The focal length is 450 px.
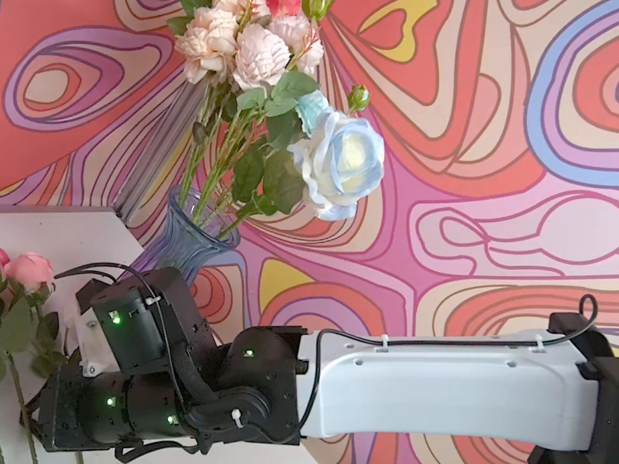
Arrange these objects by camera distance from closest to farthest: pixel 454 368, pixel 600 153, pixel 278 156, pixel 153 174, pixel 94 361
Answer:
pixel 454 368 → pixel 94 361 → pixel 278 156 → pixel 600 153 → pixel 153 174

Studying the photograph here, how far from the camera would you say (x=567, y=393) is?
30.5cm

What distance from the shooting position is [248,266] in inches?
31.75

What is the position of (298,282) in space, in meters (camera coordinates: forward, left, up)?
(0.777, 0.025, -0.083)

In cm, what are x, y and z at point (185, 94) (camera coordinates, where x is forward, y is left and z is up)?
(81.3, 23.0, 23.3)

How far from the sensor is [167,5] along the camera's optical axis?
669 mm

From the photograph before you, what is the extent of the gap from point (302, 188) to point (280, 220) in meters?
0.413

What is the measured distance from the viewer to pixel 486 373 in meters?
0.310

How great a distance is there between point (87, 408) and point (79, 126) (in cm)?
47.7

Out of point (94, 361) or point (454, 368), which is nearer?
point (454, 368)

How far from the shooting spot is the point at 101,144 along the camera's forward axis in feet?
2.395

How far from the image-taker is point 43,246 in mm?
609

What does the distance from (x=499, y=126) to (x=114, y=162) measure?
619 mm

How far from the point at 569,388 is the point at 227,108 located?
403mm

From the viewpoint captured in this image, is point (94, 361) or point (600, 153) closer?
point (94, 361)

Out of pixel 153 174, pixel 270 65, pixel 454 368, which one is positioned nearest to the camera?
pixel 454 368

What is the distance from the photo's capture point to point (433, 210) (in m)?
0.707

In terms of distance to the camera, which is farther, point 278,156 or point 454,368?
point 278,156

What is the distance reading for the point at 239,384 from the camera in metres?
0.311

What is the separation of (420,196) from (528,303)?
0.201 metres

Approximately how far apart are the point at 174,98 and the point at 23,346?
519 mm

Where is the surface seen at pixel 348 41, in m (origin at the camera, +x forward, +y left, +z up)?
(0.742, -0.052, 0.273)

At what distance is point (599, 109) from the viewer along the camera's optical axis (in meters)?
0.644
